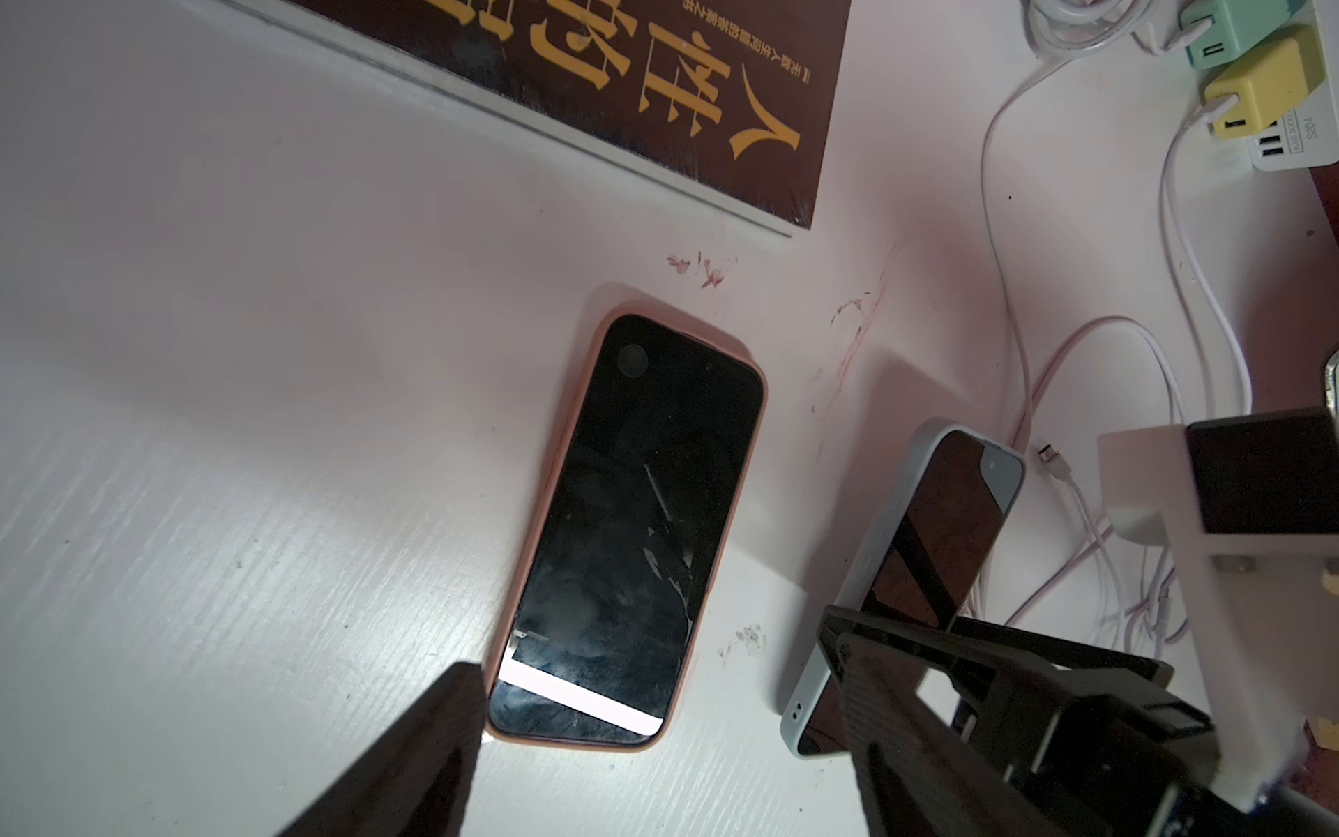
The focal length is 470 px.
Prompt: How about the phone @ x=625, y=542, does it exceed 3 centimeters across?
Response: Yep.

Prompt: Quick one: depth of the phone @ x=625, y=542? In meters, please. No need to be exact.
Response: 0.18 meters.

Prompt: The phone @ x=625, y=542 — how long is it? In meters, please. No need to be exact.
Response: 0.15 meters.

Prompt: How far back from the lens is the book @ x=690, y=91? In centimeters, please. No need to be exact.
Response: 17 centimeters.

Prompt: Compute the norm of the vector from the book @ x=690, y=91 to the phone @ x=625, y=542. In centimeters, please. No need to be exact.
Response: 16 centimeters.

